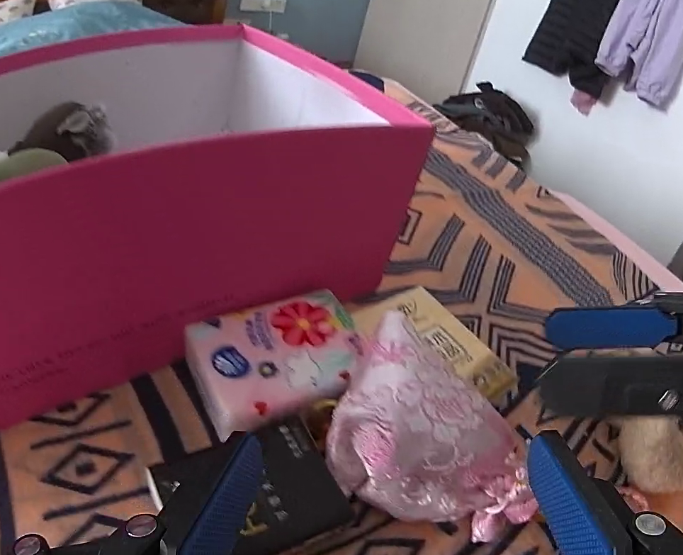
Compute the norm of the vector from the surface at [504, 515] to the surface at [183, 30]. about 38.7 cm
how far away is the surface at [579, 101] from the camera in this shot about 133.4 cm
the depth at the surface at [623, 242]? about 42.0 cm
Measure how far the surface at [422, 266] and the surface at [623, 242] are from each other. about 29.8 cm
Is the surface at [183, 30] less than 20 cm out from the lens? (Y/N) N
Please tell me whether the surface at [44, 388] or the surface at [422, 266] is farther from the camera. the surface at [422, 266]
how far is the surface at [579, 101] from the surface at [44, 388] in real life about 168.5 cm
